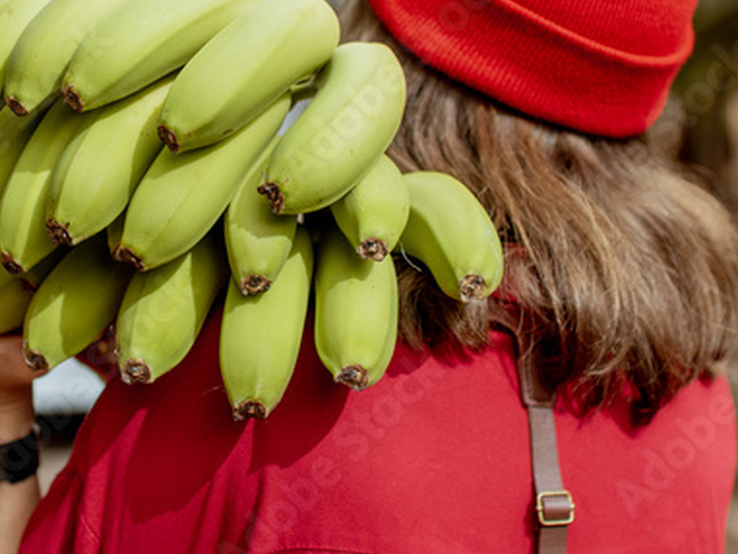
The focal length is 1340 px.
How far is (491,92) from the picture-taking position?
125 centimetres

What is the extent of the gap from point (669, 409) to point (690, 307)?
0.32ft

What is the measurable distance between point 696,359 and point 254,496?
0.44 meters

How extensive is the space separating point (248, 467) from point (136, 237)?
0.22 metres

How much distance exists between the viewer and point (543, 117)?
1272mm

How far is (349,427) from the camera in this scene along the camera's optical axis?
1153mm

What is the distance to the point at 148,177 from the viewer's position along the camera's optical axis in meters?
1.15

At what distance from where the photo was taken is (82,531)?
1188 mm

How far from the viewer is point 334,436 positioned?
3.76 feet

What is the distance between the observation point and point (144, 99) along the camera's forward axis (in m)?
1.20

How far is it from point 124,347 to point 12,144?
0.25 meters

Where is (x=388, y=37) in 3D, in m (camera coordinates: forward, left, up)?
(1.33, -0.02, 0.24)

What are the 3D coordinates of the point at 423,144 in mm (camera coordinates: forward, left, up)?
(1293, -51, 128)

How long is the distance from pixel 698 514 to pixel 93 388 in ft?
9.25

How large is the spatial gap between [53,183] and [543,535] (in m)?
0.52

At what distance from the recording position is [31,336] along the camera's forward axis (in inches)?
46.8

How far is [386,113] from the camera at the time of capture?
115 cm

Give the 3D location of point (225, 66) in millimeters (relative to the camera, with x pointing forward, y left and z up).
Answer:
(1119, 121, 178)
